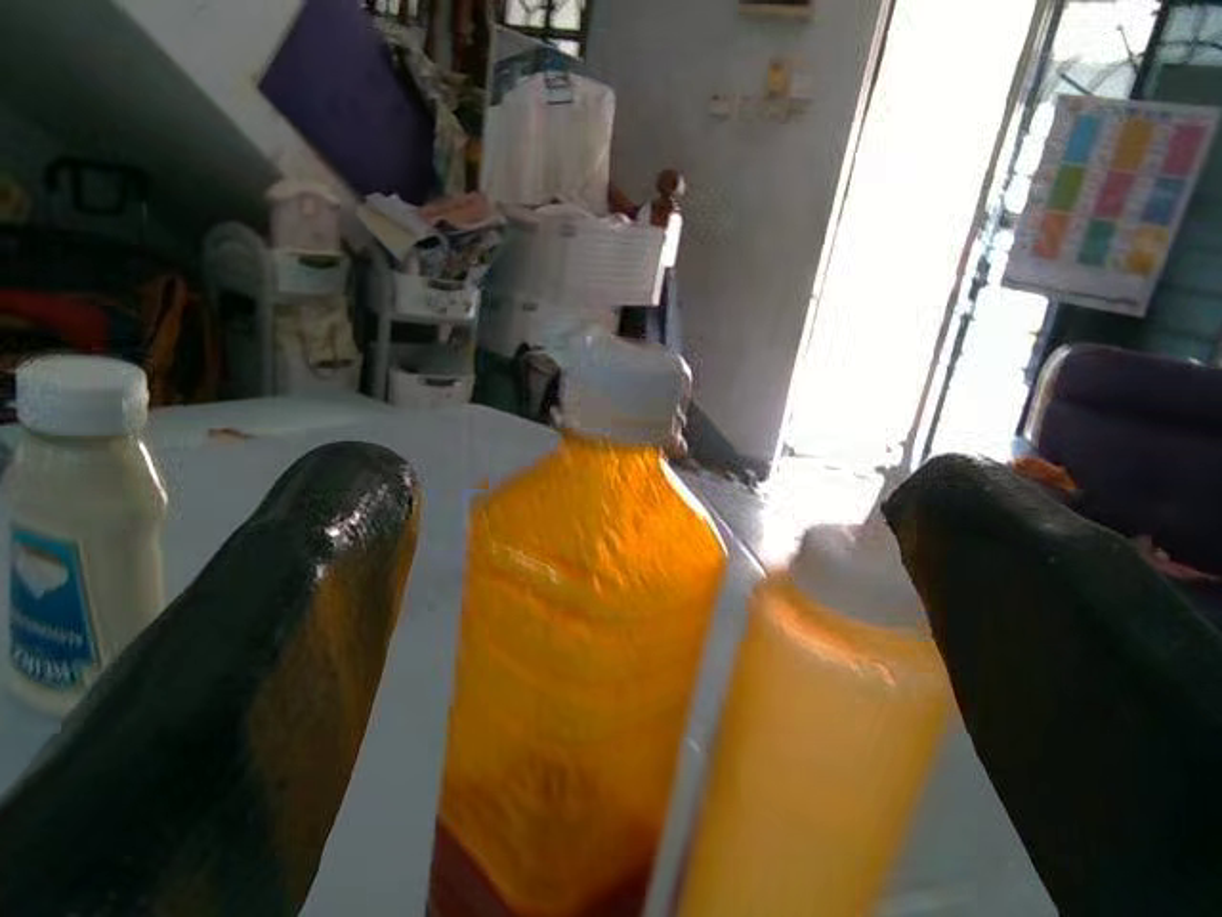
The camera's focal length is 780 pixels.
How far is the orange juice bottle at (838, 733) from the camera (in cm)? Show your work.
Real span ≈ 4.9 cm
Edges: (726, 704), (933, 758)
Span in the image = √((933 - 726)² + (758 - 704)²) = 214 px
Depth = focal length × real span / span in the image = 780 × 4.9 / 214 = 17.9 cm
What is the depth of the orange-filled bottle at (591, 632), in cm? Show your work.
Real span ≈ 6.0 cm
Edges: (462, 618), (701, 645)
Span in the image = √((701 - 462)² + (645 - 618)²) = 241 px
Depth = focal length × real span / span in the image = 780 × 6.0 / 241 = 19.4 cm
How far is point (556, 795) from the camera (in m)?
0.188
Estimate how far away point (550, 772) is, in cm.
18.6
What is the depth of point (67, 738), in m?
0.056
